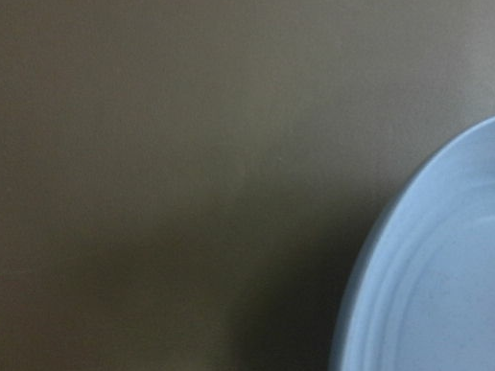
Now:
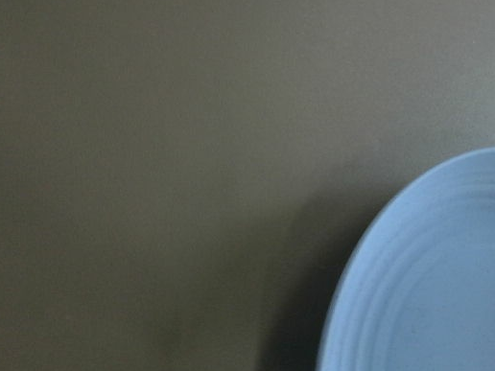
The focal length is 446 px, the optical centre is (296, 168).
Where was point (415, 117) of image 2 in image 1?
[392, 45]
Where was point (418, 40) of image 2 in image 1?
out of view
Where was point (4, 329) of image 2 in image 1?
out of view
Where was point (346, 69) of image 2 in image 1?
out of view
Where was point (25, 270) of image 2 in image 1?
out of view
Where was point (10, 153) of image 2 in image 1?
out of view
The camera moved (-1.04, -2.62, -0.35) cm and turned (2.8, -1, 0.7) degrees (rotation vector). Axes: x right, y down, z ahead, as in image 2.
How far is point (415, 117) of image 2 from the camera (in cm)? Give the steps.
Same point in image 1: (392, 45)
Lens distortion: small
Corrected for the turn = (392, 45) rotated by (-2.8, 1, -0.7) degrees = (398, 67)
Disparity in y = 67 − 117 = -50 px
Pixels from centre = 67 − 168 = -101 px
Depth = (focal length × move down − pixels from centre × move ahead) / disparity = (446 × (-2.62) − (-101) × (-0.35)) / (-50) = (-1168.52 − 35.35) / (-50) = -1203.87 / (-50) = 24.1 cm
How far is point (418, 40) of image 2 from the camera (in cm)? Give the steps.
Same point in image 1: out of view, so can't triangulate
Estimated depth ≈ 25.2 cm
